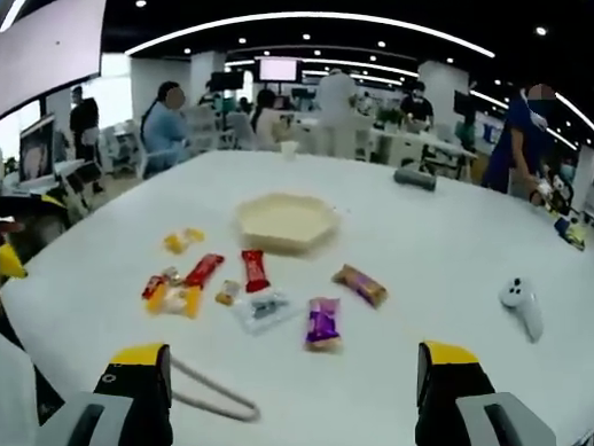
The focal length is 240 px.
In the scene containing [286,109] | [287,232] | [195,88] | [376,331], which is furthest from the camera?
[195,88]

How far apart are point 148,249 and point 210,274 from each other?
0.545 ft

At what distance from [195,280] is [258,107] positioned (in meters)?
2.387

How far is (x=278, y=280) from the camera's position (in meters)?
0.365

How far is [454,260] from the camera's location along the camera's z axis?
423mm

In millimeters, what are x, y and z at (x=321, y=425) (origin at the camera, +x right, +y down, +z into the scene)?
(24, 194, 171)

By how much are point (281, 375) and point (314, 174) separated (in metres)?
0.724

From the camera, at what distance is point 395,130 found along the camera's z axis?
113.24 inches

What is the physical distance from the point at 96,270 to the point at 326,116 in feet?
7.873

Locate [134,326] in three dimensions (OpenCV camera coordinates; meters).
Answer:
(-0.220, 0.137, 0.253)

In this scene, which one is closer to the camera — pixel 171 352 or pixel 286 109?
pixel 171 352

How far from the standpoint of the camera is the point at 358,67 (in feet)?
17.190

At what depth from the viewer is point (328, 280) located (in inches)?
14.59

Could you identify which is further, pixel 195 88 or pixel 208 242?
pixel 195 88

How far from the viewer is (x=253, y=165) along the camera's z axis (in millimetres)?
942

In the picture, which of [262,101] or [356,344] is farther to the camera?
[262,101]

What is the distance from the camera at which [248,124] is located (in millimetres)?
2241

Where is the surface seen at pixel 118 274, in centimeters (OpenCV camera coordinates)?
(-31.4, 8.7, 33.7)

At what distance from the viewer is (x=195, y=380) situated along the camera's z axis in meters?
0.205

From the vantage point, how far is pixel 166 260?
0.385 metres

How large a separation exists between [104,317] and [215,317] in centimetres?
17.8

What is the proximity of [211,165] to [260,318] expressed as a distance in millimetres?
807

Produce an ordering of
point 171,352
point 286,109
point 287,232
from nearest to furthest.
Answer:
point 171,352
point 287,232
point 286,109
